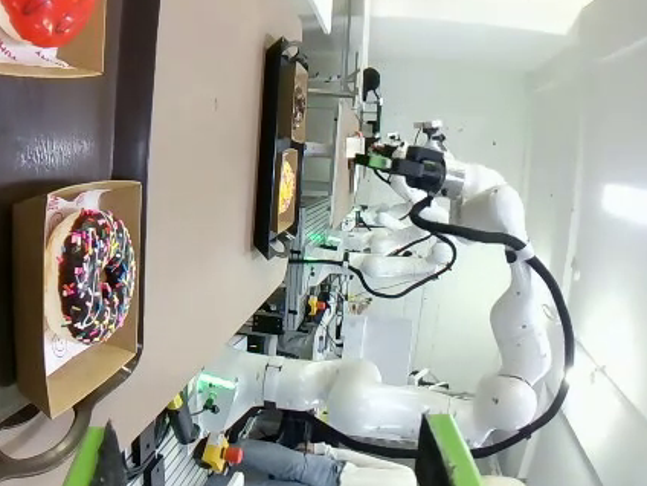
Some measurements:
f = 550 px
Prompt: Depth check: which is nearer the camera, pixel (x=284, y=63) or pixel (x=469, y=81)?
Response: Pixel (x=284, y=63) is in front.

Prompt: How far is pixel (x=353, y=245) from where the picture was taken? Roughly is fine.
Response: Roughly 10 feet.

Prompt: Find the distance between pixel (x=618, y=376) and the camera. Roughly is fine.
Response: 9 feet or so.

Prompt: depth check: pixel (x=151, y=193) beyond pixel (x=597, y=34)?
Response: No.

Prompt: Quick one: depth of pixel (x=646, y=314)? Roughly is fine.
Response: 8 feet, roughly.

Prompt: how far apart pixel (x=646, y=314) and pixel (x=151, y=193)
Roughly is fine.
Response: I get 9 feet.

